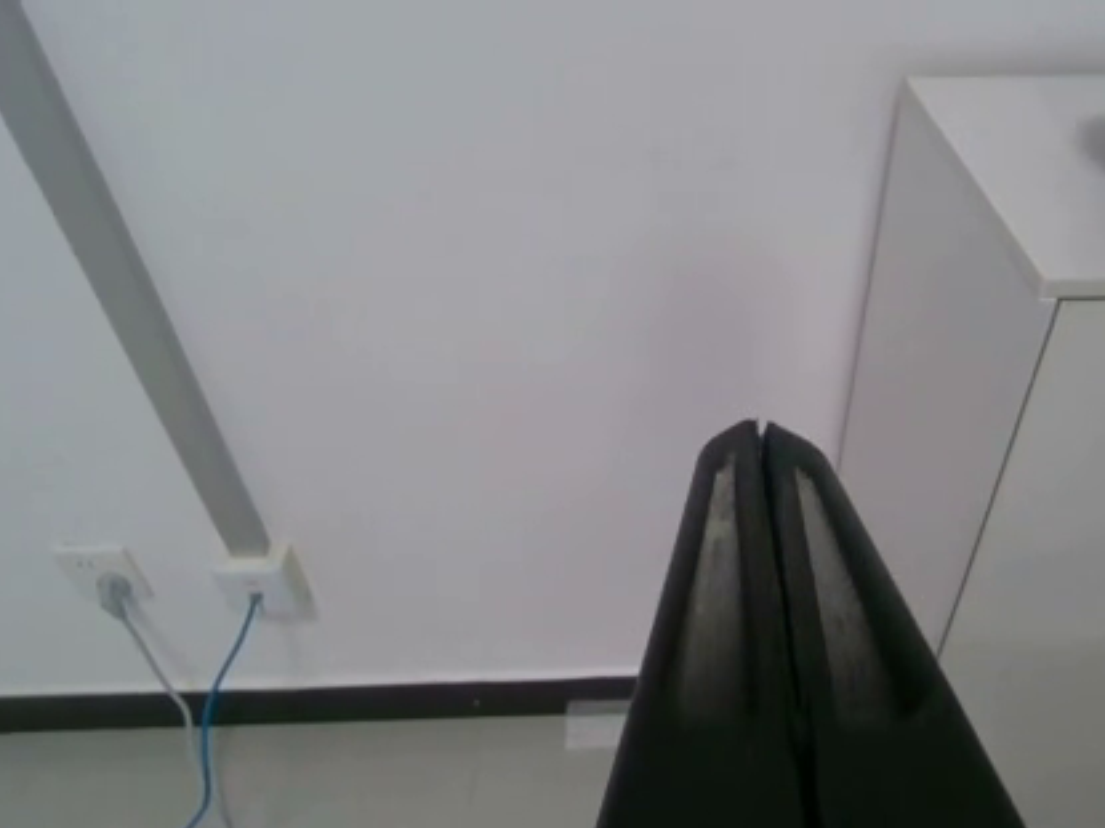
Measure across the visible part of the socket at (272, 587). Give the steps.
Physical span ≈ 8.1 cm
Edges: (228, 601), (302, 578)
Apparent span = √((302 − 228)² + (601 − 578)²) = 77 px
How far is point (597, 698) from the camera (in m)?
1.05
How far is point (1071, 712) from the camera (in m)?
0.63
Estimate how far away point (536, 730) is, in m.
1.06
